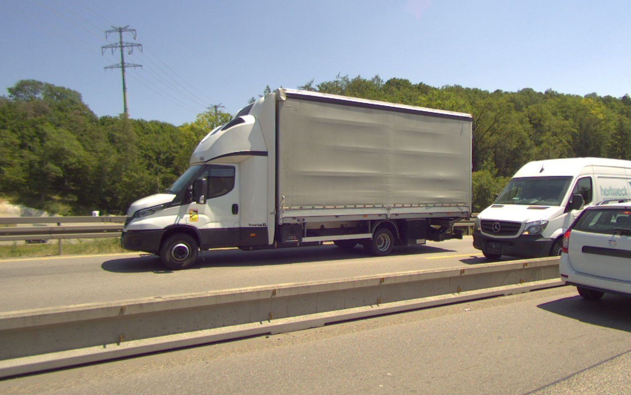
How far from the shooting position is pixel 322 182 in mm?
9467

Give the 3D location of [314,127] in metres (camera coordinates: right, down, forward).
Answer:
(-0.02, -1.56, 9.40)

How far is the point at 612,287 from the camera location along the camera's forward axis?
4.64 meters

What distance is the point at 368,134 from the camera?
1003 cm

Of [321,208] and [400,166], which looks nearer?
[321,208]

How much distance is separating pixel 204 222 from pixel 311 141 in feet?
9.73

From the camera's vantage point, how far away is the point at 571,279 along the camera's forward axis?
5.05m

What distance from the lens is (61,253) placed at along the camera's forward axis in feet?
32.0

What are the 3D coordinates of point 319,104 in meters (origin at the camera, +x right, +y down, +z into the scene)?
(0.11, -2.08, 9.42)

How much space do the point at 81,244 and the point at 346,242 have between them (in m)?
7.68

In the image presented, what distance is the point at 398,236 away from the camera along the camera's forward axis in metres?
10.9

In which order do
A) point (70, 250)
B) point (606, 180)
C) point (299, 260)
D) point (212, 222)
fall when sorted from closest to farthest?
point (212, 222)
point (299, 260)
point (606, 180)
point (70, 250)

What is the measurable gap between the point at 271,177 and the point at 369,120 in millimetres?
2813

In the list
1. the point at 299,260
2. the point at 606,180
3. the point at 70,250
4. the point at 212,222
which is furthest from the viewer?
the point at 70,250

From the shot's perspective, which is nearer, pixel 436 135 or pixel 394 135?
pixel 394 135

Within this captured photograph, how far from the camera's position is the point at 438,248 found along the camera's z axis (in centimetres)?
1142

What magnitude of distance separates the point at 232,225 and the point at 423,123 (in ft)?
18.9

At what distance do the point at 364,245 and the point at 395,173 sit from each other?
8.05 ft

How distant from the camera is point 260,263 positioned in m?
8.71

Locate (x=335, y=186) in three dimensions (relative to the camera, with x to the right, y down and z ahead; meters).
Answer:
(0.50, -0.25, 9.67)

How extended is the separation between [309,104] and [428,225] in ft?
15.7

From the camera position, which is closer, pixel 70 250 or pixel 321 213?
pixel 321 213

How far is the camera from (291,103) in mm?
9547
